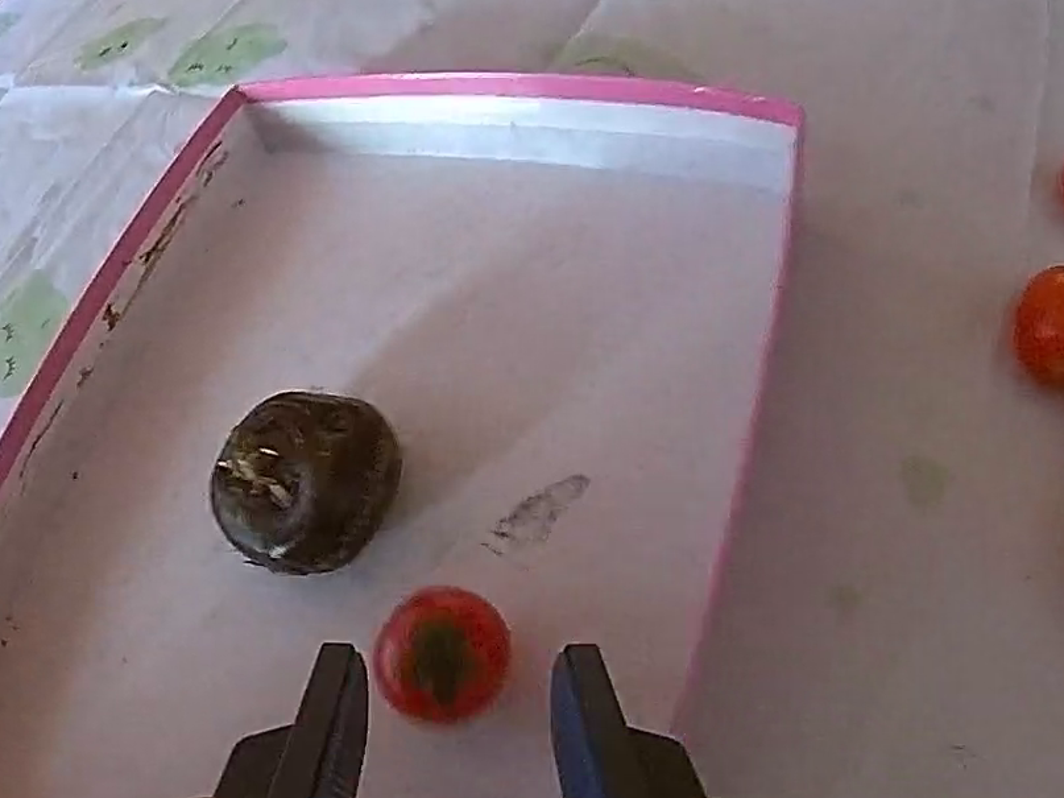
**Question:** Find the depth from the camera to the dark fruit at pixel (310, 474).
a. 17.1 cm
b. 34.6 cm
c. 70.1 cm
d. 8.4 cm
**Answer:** a

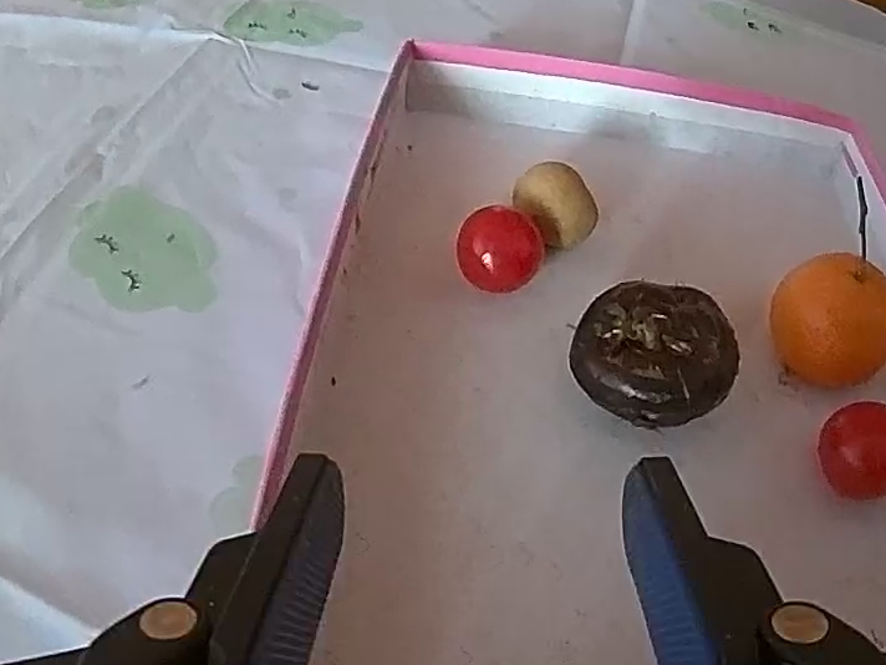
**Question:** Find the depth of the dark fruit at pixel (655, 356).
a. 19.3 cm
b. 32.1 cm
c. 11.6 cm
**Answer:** a

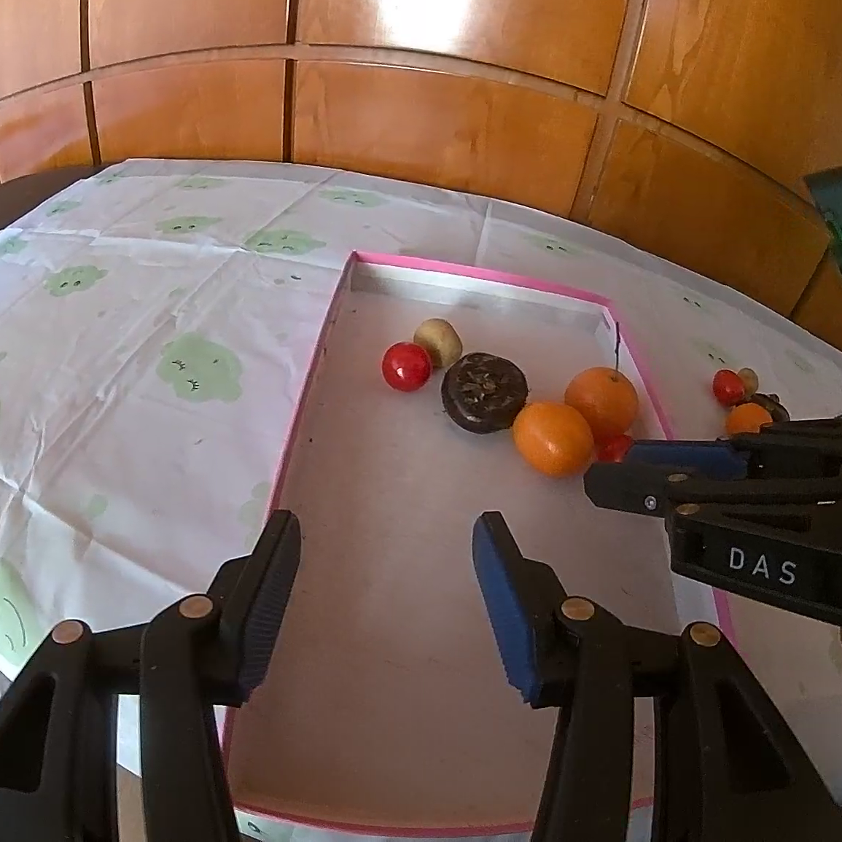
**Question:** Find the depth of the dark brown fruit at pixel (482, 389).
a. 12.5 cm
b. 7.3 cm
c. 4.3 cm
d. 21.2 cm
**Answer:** d

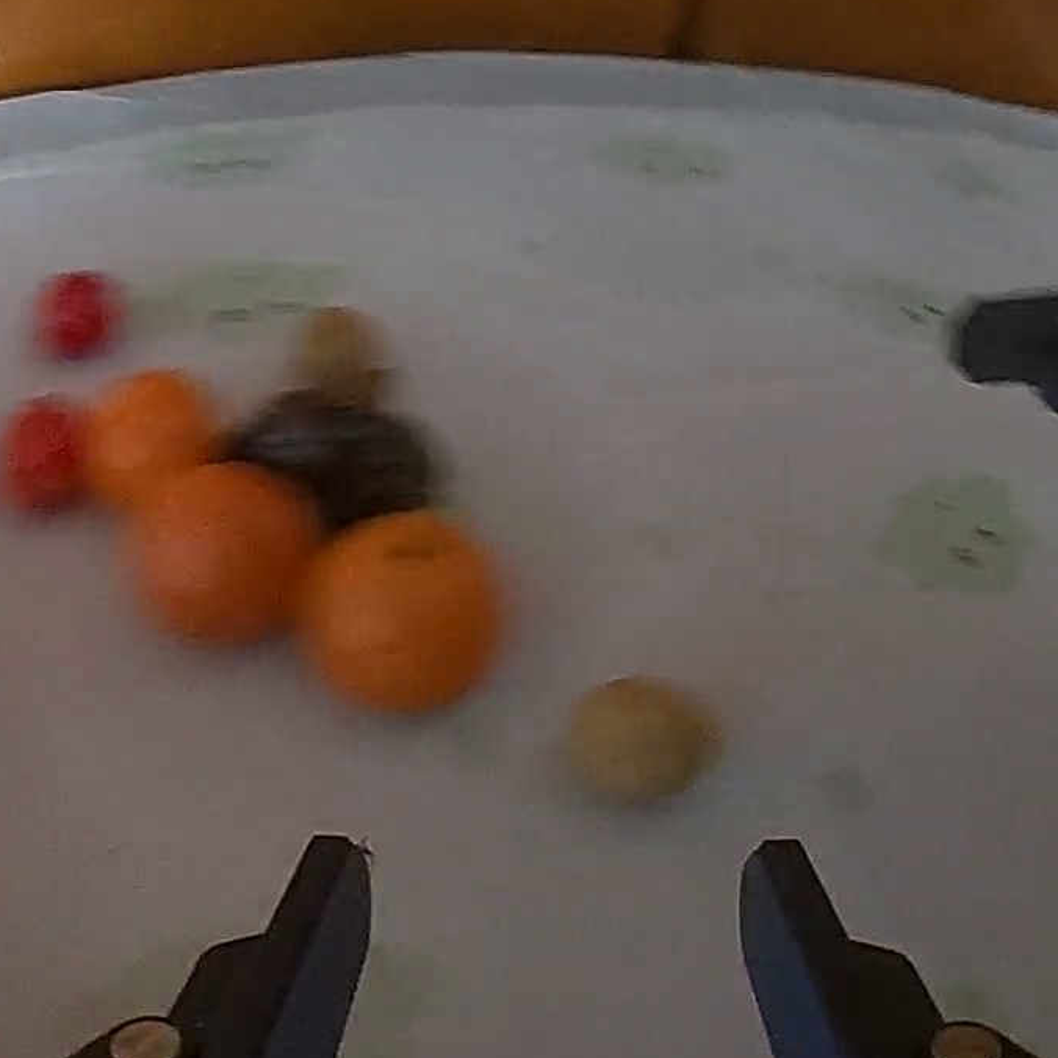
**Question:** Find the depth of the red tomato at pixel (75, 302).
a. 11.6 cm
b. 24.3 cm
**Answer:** b

